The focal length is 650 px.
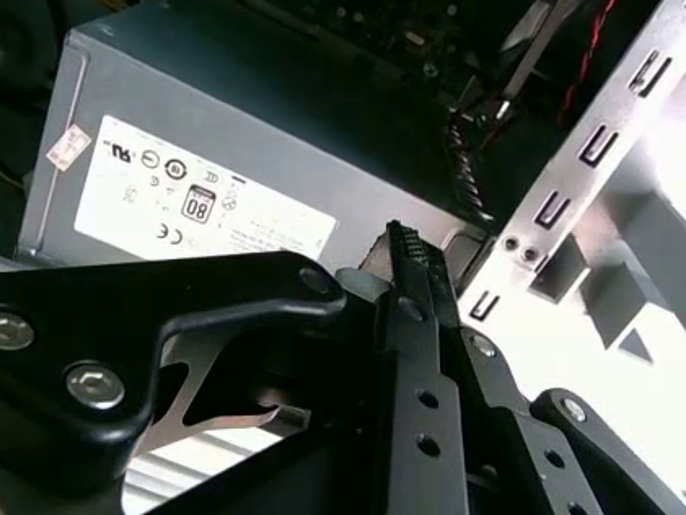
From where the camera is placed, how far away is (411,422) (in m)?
0.087

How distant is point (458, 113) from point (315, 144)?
0.429ft

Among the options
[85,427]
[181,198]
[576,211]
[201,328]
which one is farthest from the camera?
[181,198]

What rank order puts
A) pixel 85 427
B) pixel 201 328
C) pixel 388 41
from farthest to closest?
1. pixel 388 41
2. pixel 201 328
3. pixel 85 427

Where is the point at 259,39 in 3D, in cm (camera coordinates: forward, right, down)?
(28.6, -3.6, -9.3)

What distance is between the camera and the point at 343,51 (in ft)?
1.066

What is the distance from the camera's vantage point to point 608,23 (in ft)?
0.570

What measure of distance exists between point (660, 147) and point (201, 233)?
25.8 cm

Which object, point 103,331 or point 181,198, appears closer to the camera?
point 103,331

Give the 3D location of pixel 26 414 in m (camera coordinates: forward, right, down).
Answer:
(0.069, -0.034, 0.017)

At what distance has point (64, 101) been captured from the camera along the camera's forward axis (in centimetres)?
19.8

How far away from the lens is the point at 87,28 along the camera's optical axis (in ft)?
0.635

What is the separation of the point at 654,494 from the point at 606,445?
0.45 inches

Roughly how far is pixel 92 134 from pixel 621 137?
0.509ft

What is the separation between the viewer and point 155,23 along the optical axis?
23.2 centimetres

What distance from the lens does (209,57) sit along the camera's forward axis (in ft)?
0.740

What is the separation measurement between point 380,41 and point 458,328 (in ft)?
0.739

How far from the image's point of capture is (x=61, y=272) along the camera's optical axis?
0.296 ft

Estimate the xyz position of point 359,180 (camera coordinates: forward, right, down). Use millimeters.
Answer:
(204, 5, -24)

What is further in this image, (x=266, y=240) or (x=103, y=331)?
(x=266, y=240)

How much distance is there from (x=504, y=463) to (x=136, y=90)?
0.507 feet

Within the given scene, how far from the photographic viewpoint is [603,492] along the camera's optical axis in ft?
0.329

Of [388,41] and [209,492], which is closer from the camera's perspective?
[209,492]
